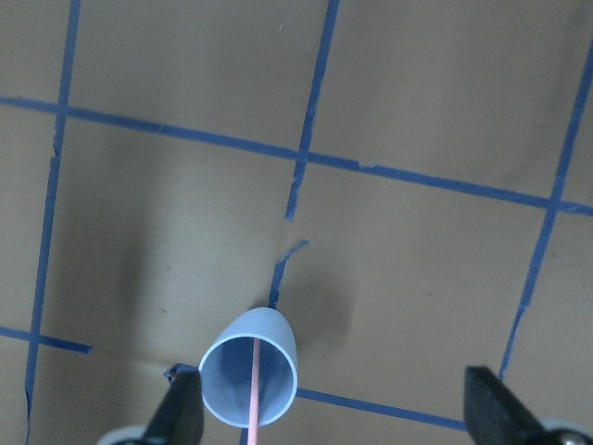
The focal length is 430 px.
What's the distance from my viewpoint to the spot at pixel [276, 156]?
41.6 cm

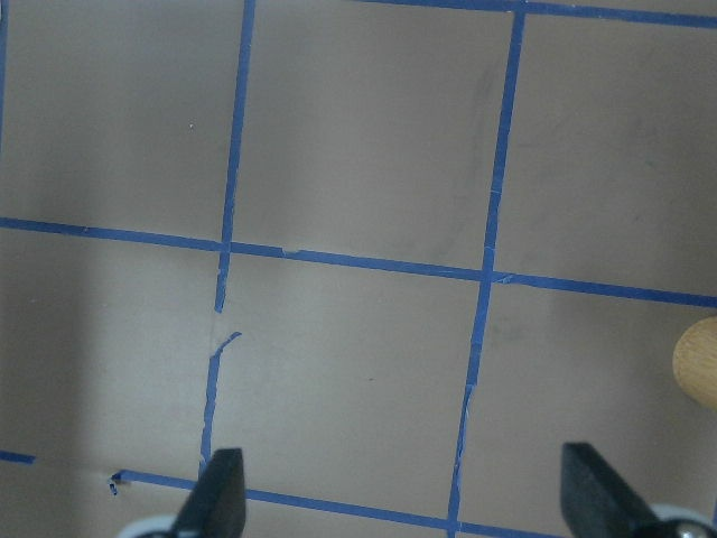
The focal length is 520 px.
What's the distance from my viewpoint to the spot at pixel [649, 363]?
46.3 cm

